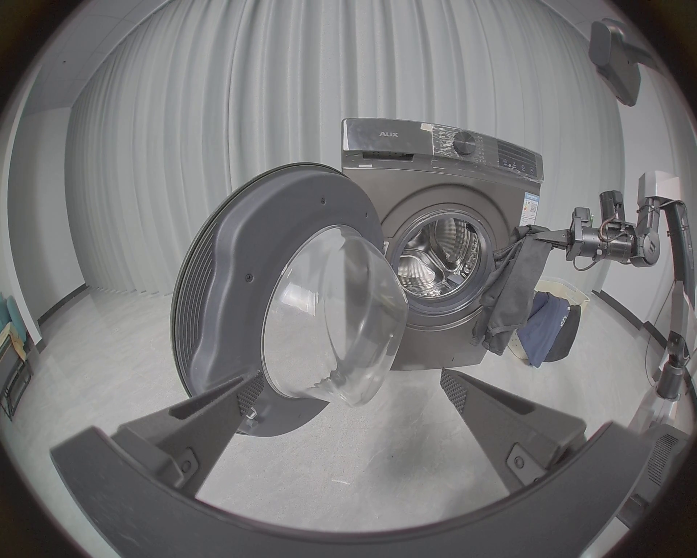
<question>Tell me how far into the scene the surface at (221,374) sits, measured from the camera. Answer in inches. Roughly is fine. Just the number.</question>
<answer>6</answer>
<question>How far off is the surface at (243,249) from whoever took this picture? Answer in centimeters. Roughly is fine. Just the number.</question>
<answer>15</answer>
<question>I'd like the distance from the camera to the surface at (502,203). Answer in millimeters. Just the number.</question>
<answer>404</answer>
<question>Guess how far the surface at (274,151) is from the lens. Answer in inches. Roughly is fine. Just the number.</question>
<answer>32</answer>
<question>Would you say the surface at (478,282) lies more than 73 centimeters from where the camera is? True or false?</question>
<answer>False</answer>
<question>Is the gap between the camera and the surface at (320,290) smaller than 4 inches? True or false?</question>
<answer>False</answer>
